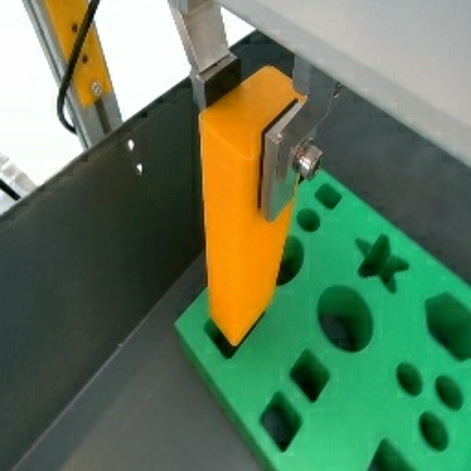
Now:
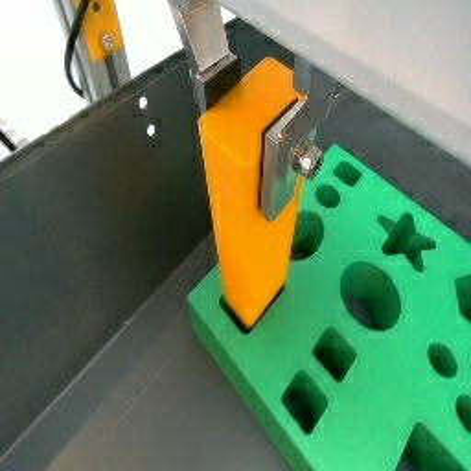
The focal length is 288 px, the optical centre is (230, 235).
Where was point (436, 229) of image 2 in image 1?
[410, 249]
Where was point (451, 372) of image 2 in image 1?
[417, 389]
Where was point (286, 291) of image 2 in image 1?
[268, 314]
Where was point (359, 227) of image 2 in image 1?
[337, 250]
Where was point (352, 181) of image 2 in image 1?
[332, 203]
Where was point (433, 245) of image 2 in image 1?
[406, 267]
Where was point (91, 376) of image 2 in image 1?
[88, 397]
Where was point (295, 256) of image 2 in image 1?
[281, 274]
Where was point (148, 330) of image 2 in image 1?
[140, 351]
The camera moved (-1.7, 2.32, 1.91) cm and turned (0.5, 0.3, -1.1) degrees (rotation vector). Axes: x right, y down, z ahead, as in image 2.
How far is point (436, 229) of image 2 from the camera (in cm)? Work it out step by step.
Match in image 1: (410, 249)
Lens distortion: small
Corrected for the turn = (410, 249) rotated by (-0.5, -0.3, 1.1) degrees = (408, 255)
Disparity in x = 408 − 436 = -28 px
Pixels from centre = 408 − 230 = 178 px
Depth = (focal length × move right − pixels from centre × move ahead) ÷ disparity = (288 × (-1.7) − 178 × 1.91) ÷ (-28) = (-489.6 − 339.98) ÷ (-28) = -829.58 ÷ (-28) = 29.6 cm
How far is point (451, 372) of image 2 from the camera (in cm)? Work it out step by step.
Match in image 1: (417, 389)
Lens distortion: small, but non-square pixels can throw off triangulation
Depth by eye ≈ 22.7 cm
